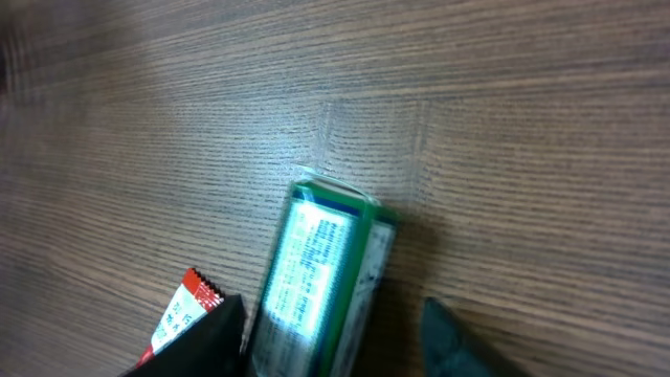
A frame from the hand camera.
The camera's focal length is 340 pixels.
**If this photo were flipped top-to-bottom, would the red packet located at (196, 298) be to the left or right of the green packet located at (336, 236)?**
left

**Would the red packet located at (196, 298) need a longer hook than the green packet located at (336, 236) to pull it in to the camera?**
yes

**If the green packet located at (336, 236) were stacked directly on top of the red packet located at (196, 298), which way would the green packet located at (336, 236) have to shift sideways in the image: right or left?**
left

